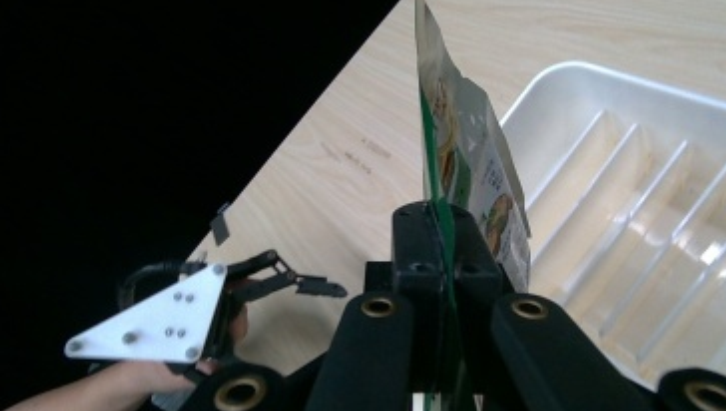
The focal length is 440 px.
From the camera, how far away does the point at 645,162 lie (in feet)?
0.947

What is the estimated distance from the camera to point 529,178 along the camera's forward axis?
0.310m

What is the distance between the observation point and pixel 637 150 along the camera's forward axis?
0.277 meters

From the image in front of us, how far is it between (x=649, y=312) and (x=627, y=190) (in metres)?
0.084

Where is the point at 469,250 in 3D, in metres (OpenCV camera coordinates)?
(0.021, 0.009, 0.085)

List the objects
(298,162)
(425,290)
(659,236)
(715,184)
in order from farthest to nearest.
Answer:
(298,162), (659,236), (715,184), (425,290)

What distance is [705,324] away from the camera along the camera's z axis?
25.0 centimetres

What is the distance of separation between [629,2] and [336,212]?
339mm

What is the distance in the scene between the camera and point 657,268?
274mm

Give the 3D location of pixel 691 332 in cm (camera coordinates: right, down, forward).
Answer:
(20.0, 7.7, 25.3)

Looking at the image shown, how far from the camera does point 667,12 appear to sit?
0.348 meters

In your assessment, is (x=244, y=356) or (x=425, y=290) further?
(x=244, y=356)

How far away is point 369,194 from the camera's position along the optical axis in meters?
0.449

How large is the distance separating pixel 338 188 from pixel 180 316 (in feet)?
0.799

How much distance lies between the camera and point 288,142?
563 millimetres

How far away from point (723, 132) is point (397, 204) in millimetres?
260

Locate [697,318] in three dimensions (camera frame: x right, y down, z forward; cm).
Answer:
(20.4, 6.9, 25.4)

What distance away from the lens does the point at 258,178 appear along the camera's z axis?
1.857ft

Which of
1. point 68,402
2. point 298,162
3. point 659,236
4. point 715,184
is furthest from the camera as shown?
point 298,162

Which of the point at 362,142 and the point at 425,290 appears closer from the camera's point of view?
the point at 425,290

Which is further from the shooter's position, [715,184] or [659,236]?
[659,236]

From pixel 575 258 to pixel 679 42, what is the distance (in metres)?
0.204

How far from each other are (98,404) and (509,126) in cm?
43.4
